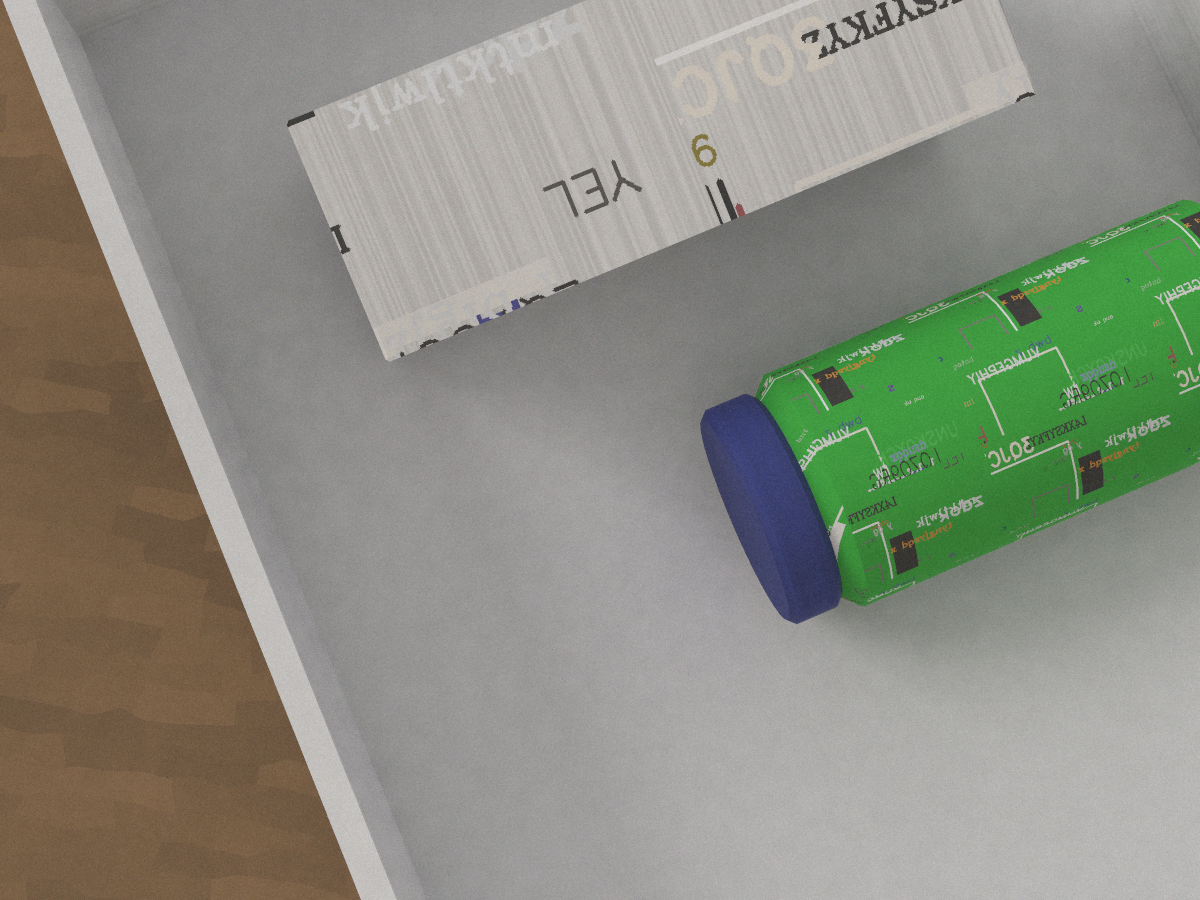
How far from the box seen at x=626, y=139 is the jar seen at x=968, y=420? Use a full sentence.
From the jar seen at x=968, y=420 to the box seen at x=626, y=139 it is 11.0 cm.
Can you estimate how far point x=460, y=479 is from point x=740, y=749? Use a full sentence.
The actual distance between point x=740, y=749 and point x=460, y=479 is close to 10.8 cm.
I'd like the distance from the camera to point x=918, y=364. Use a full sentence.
The distance between the lens and point x=918, y=364 is 51.4 cm.
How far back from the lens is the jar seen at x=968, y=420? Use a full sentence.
The scene depth at the jar seen at x=968, y=420 is 50.7 cm.
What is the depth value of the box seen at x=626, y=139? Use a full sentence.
From the viewpoint of this photo, the box seen at x=626, y=139 is 49.1 cm away.
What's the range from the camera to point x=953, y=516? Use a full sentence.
Point x=953, y=516 is at a depth of 51.2 cm.
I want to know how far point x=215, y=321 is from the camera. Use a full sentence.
The estimated depth of point x=215, y=321 from the camera is 57.8 cm.
